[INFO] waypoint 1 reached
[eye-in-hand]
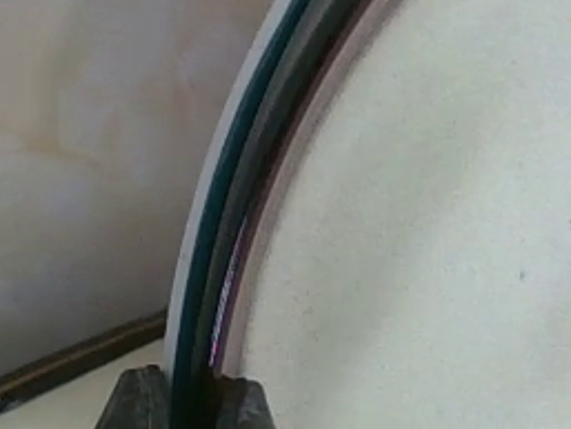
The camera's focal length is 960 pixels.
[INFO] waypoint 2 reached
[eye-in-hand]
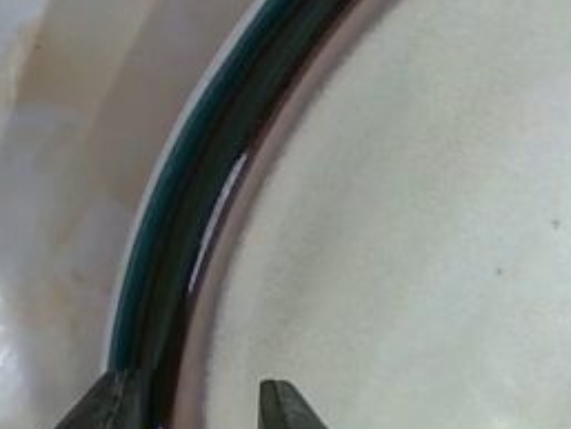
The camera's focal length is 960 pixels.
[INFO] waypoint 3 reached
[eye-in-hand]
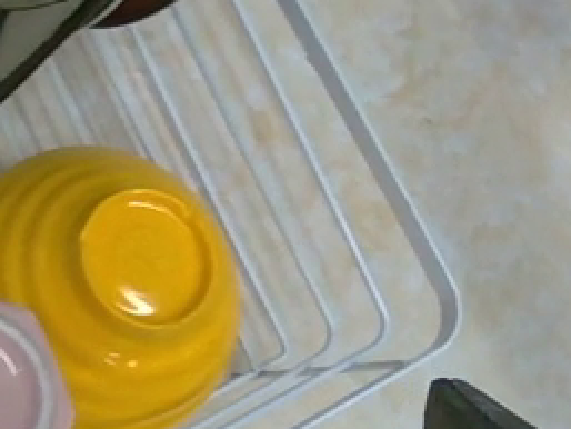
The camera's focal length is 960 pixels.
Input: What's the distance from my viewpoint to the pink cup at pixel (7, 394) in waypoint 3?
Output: Approximately 9.7 inches.
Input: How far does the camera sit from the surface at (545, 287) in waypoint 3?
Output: 22.8 inches or so.
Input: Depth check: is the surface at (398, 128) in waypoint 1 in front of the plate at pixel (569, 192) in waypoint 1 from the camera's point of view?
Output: Yep
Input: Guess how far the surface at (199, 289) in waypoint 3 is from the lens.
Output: Close to 14.5 inches.
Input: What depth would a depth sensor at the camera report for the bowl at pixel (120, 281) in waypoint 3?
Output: It's roughly 13.7 inches from the lens.
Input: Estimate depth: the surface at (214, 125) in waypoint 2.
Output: I'd say 6.3 inches.
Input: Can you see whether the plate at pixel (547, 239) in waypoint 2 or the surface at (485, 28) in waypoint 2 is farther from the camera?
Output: Probably the plate at pixel (547, 239) in waypoint 2.
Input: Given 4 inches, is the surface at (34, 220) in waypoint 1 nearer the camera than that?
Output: Nope
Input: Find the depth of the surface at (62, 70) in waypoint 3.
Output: Estimated at 17.8 inches.
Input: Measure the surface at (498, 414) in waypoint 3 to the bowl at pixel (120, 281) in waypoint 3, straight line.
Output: 9.5 inches
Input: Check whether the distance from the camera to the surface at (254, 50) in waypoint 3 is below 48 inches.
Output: Yep
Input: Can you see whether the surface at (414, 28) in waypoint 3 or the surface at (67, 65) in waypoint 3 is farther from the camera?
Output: That would be the surface at (414, 28) in waypoint 3.
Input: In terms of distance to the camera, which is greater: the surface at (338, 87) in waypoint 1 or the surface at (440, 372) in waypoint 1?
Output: The surface at (440, 372) in waypoint 1 is further.
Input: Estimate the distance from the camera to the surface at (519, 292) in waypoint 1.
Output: I'd estimate 7.6 inches.
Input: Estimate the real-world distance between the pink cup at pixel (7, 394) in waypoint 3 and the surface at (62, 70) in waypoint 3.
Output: Best guess: 9.4 inches.
